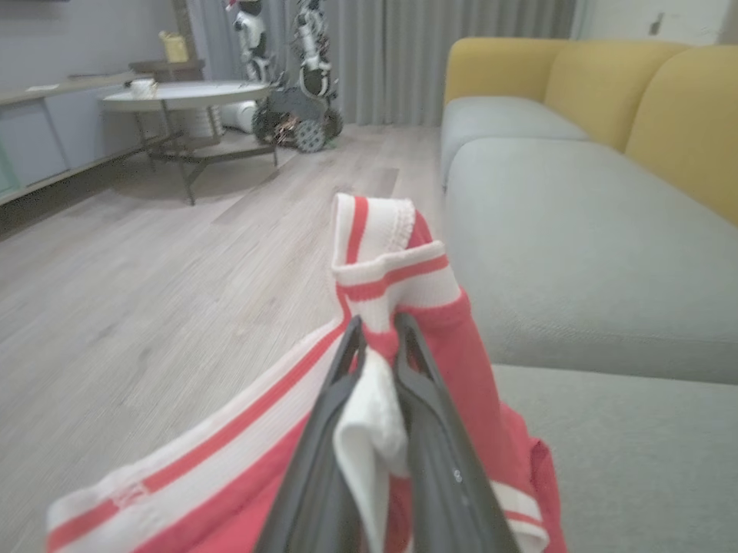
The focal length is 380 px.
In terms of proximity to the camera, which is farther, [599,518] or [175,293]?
[175,293]

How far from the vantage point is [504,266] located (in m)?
0.611

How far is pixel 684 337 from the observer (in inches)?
18.35

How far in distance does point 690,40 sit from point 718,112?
0.907 m

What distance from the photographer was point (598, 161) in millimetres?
1061

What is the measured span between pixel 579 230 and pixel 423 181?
1.457 meters

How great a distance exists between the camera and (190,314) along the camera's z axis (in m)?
1.067

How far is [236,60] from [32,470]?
352.9cm

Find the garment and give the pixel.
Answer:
(387, 260)

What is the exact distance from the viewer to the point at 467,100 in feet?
7.182

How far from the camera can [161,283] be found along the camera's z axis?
3.978 ft

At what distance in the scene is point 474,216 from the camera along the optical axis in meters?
0.840

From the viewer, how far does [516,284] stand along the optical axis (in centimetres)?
56.6

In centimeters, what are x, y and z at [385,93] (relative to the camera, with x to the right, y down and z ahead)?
(14.5, -159.9, 333.8)

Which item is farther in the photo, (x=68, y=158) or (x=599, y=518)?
(x=68, y=158)

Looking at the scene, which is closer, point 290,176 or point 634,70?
point 634,70

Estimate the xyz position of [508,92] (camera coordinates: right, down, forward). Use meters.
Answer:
(0.882, -1.166, 2.387)

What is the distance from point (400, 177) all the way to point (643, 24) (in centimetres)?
141.8
